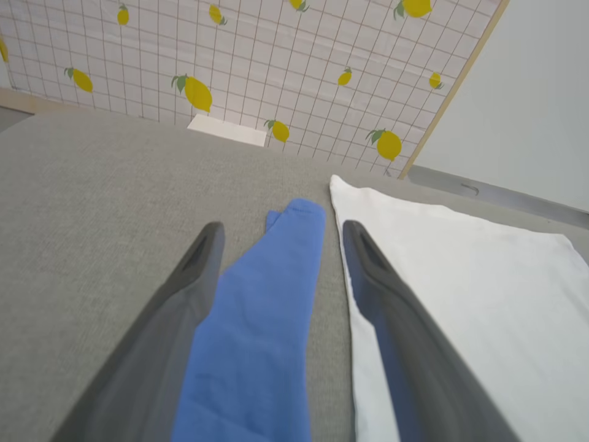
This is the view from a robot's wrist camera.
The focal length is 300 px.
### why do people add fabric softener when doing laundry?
It makes fabrics feel softer and cuts down on static cling.

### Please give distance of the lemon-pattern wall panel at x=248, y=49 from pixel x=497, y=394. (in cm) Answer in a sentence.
I'd say 83.2 centimeters.

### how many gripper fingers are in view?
two fingers

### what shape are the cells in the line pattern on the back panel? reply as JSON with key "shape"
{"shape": "square"}

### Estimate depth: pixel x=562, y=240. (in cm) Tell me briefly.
45.7 centimeters, roughly.

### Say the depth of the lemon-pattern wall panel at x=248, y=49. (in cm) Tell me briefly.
76.7 centimeters.

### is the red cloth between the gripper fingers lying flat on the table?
The cloth between the fingers is blue, not red, and it's lying on the table.

